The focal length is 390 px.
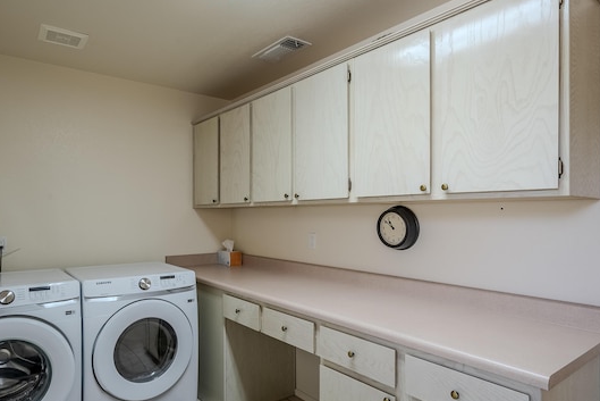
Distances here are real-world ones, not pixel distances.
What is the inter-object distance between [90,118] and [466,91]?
8.46 ft

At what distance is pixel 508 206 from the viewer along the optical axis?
1767 millimetres

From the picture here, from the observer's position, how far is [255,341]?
8.53 ft

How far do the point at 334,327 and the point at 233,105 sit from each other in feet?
6.13

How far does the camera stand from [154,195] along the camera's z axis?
3.15 metres

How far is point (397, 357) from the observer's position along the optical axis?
1.45 m

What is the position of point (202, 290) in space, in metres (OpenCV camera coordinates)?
(-0.69, 0.63, 2.70)

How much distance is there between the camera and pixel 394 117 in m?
1.84

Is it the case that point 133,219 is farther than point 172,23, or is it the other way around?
point 133,219

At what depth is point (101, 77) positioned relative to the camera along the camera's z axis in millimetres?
2920

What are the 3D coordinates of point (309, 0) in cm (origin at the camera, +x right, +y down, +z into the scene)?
(4, -98, 195)

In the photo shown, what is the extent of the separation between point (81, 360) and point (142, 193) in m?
1.40

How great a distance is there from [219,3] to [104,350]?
1.95 m

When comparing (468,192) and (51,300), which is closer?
(468,192)

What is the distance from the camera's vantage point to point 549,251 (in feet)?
5.37

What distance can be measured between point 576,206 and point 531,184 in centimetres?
33

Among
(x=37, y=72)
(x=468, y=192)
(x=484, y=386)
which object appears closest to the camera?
(x=484, y=386)

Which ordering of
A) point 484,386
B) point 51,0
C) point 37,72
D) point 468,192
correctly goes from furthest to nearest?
point 37,72 > point 51,0 > point 468,192 > point 484,386

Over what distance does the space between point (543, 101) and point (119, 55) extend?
7.95 ft

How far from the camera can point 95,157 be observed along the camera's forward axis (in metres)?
2.88

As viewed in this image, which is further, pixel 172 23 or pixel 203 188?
pixel 203 188

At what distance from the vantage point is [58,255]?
2684 mm

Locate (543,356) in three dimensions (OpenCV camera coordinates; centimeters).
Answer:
(75, 48, 123)
